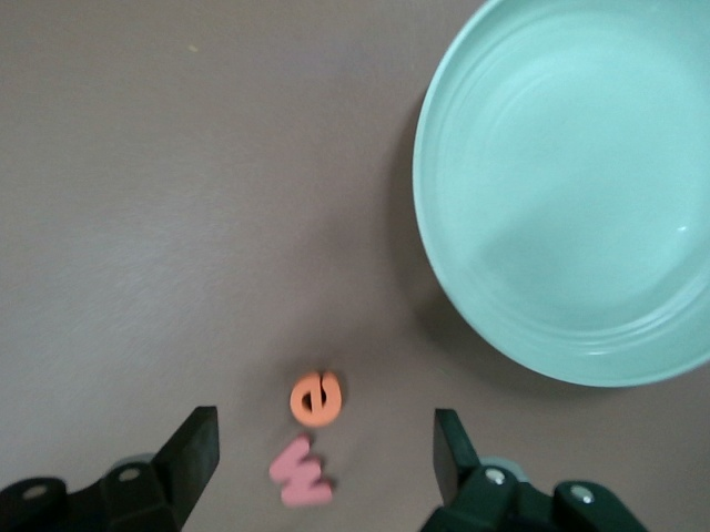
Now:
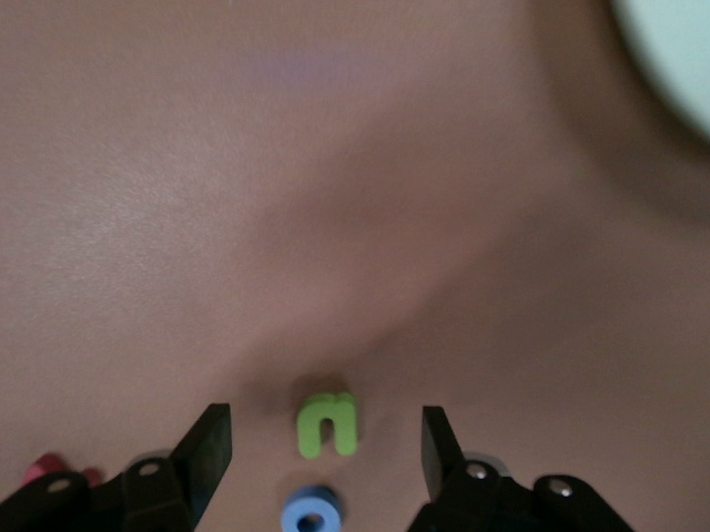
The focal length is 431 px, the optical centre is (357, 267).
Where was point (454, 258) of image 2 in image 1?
[358, 443]
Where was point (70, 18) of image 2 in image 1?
[63, 300]
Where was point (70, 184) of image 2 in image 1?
[64, 415]
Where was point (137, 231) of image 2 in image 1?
[115, 444]
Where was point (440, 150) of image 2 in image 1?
[339, 366]
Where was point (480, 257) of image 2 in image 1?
[378, 440]
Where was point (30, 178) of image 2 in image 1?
[34, 413]
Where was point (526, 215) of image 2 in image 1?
[410, 406]
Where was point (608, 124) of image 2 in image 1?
[463, 336]
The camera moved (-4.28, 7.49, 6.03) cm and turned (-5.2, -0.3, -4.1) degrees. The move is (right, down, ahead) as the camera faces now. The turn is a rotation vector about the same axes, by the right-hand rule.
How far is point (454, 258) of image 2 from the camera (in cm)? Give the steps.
Same point in image 1: (358, 443)
Lens distortion: small
With the camera's turn undone = (358, 443) rotated by (5.2, 0.3, 4.1) degrees = (349, 399)
Shift in y = 399 − 258 = 141 px
Pixels from centre = 399 − 267 = 132 px
Depth = (focal length × move down − pixels from centre × move ahead) ÷ shift = (431 × 7.49 − 132 × 6.03) ÷ 141 = (3228.19 − 795.96) ÷ 141 = 2432.23 ÷ 141 = 17.2 cm
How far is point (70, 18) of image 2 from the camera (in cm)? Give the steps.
Same point in image 1: (63, 300)
Lens distortion: small
With the camera's turn undone = (63, 300) rotated by (5.2, 0.3, 4.1) degrees = (66, 240)
Shift in y = 240 − 18 = 222 px
Pixels from centre = 240 − 267 = -27 px
Depth = (focal length × move down − pixels from centre × move ahead) ÷ shift = (431 × 7.49 − (-27) × 6.03) ÷ 222 = (3228.19 − (-162.81)) ÷ 222 = 3391 ÷ 222 = 15.3 cm
